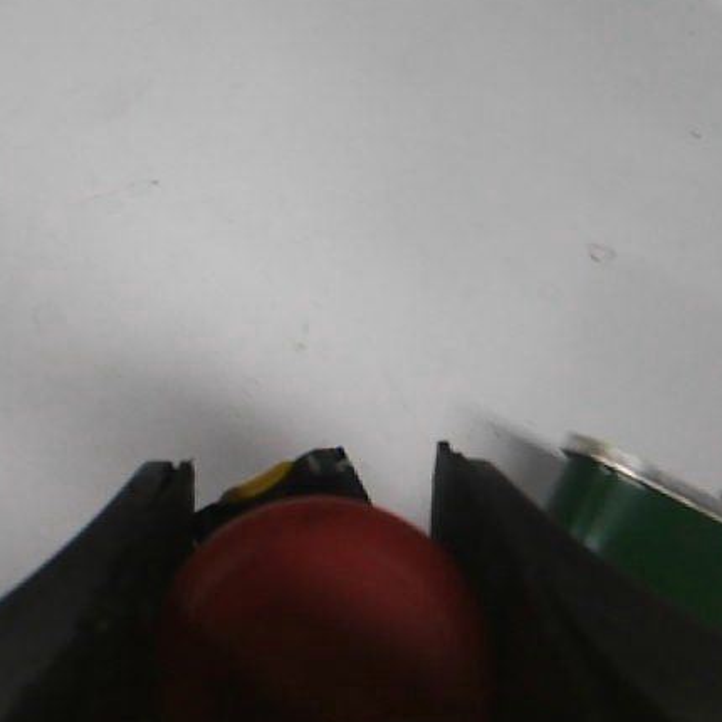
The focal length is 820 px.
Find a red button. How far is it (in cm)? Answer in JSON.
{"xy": [323, 635], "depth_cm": 9.1}
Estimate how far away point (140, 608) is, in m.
0.095
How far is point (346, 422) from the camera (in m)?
0.265
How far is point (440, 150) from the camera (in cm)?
27.8
